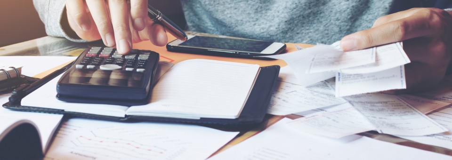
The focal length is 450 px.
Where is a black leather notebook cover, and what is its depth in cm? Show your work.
Position in the image: (246, 116)
Edge pixels: (4, 107), (270, 97)
Size in the image = sqrt((270 - 4)^2 + (107 - 97)^2) = 266 px
Actual size: about 22.8 cm
Distance = focal length * actual size / size in the image = 450 * 22.8 / 266 = 38.6 cm
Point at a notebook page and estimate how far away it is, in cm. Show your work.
Position in the image: (200, 90)
Edge pixels: (127, 110), (254, 79)
Size in the image = sqrt((254 - 127)^2 + (110 - 79)^2) = 131 px
Actual size: about 11.6 cm
Distance = focal length * actual size / size in the image = 450 * 11.6 / 131 = 39.8 cm
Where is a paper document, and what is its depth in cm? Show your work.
Position in the image: (394, 115)
Edge pixels: (344, 97), (447, 130)
Size in the image = sqrt((447 - 344)^2 + (130 - 97)^2) = 108 px
Actual size: about 9.1 cm
Distance = focal length * actual size / size in the image = 450 * 9.1 / 108 = 37.9 cm
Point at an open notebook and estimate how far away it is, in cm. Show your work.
Position in the image: (181, 95)
Edge pixels: (5, 106), (273, 85)
Size in the image = sqrt((273 - 5)^2 + (106 - 85)^2) = 269 px
Actual size: about 23.1 cm
Distance = focal length * actual size / size in the image = 450 * 23.1 / 269 = 38.6 cm
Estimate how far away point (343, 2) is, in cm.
70.4
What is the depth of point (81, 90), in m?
0.377
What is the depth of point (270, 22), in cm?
75.9
